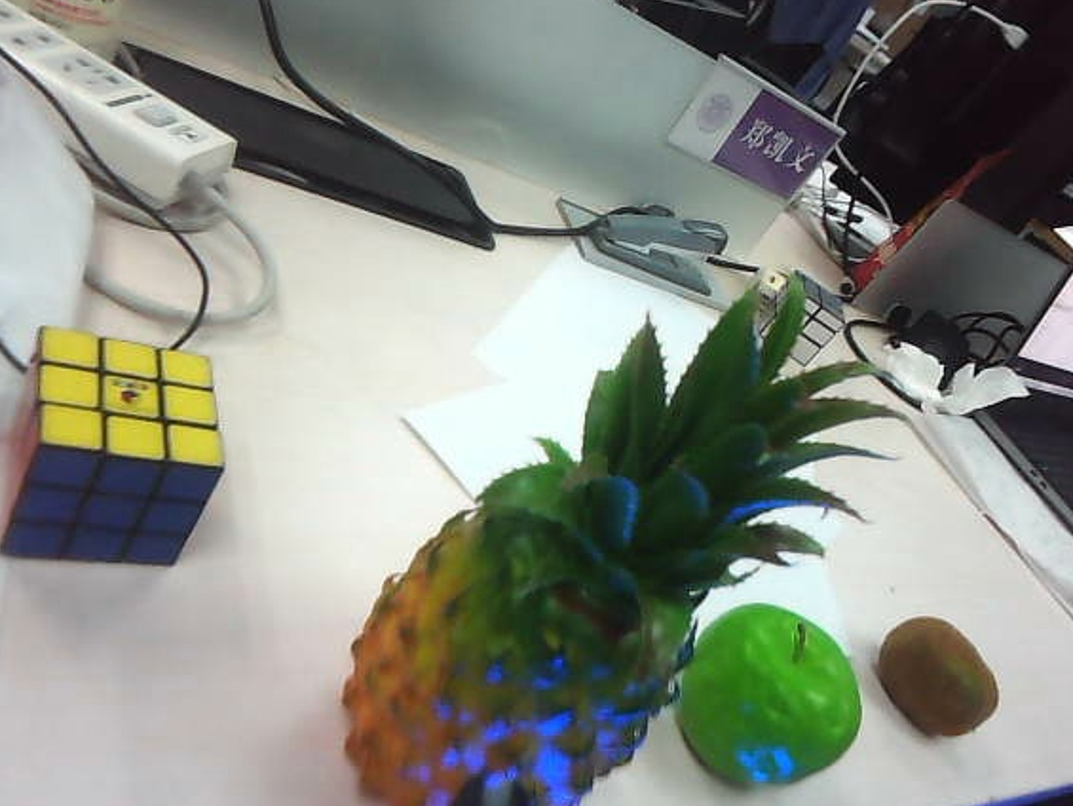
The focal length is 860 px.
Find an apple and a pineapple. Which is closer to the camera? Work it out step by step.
Apple: at (771, 702), depth: about 37.1 cm
Pineapple: at (521, 656), depth: about 25.1 cm
Comparison: 25.1 < 37.1
Closer to the camera: pineapple
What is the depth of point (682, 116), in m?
0.793
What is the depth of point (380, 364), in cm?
48.5
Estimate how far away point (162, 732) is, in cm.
28.5
